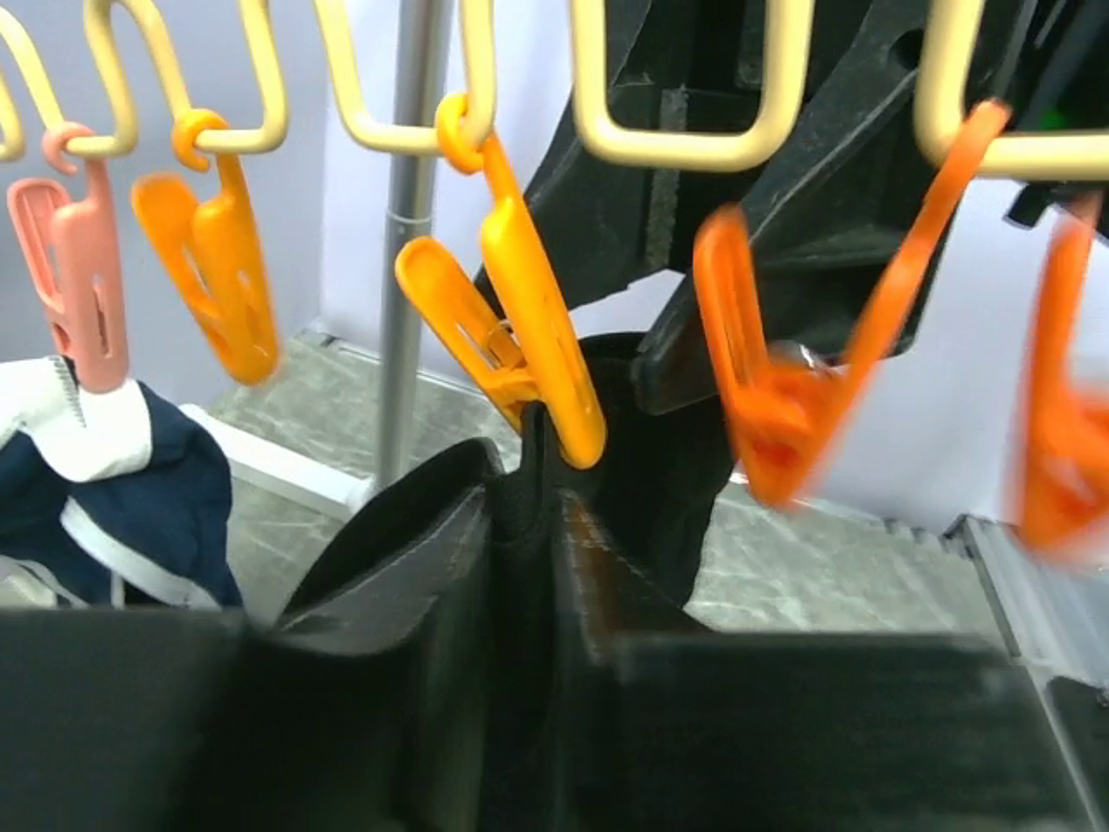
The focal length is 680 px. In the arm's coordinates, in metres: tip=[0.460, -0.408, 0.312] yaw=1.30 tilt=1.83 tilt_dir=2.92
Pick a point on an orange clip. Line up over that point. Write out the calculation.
Orange clip: at (529, 363)
Spot straight below the gripper: (525, 500)
Offset right in the picture ≈ -0.005 m
Offset up in the picture ≈ -0.001 m
Picture right, in the arm's axes = (cos(yaw), sin(yaw)) = (cos(1.30), sin(1.30)) = (0.267, 0.964)
Picture up, in the arm's axes = (-sin(yaw), cos(yaw)) = (-0.964, 0.267)
Move = offset right * picture right + offset up * picture up = -0.005 * (0.267, 0.964) + (-0.001) * (-0.964, 0.267) = (0.000, -0.005) m
New position = tip + move = (0.460, -0.408) + (0.000, -0.005) = (0.460, -0.413) m
Distance to move = sqrt(0.000^2 + (-0.005)^2) = 0.005 m
Lined up already (within 0.02 m)? 0.005 < 0.02, so yes
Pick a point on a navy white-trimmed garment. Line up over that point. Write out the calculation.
Navy white-trimmed garment: at (90, 501)
Spot straight below the gripper: (525, 500)
Offset right in the picture ≈ -0.130 m
Offset up in the picture ≈ 0.045 m
Picture right, in the arm's axes = (cos(yaw), sin(yaw)) = (cos(1.30), sin(1.30)) = (0.267, 0.964)
Picture up, in the arm's axes = (-sin(yaw), cos(yaw)) = (-0.964, 0.267)
Move = offset right * picture right + offset up * picture up = -0.130 * (0.267, 0.964) + 0.045 * (-0.964, 0.267) = (-0.078, -0.113) m
New position = tip + move = (0.460, -0.408) + (-0.078, -0.113) = (0.382, -0.521) m
Distance to move = sqrt((-0.078)^2 + (-0.113)^2) = 0.137 m
Lined up already (within 0.02 m)? 0.137 >= 0.02, so no
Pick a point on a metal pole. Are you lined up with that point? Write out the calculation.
Metal pole: at (413, 99)
Spot straight below the gripper: (525, 500)
Offset right in the picture ≈ -0.066 m
Offset up in the picture ≈ 0.212 m
Picture right, in the arm's axes = (cos(yaw), sin(yaw)) = (cos(1.30), sin(1.30)) = (0.267, 0.964)
Picture up, in the arm's axes = (-sin(yaw), cos(yaw)) = (-0.964, 0.267)
Move = offset right * picture right + offset up * picture up = -0.066 * (0.267, 0.964) + 0.212 * (-0.964, 0.267) = (-0.222, -0.007) m
New position = tip + move = (0.460, -0.408) + (-0.222, -0.007) = (0.238, -0.415) m
Distance to move = sqrt((-0.222)^2 + (-0.007)^2) = 0.222 m
Lined up (within 0.02 m)? 0.222 >= 0.02, so no
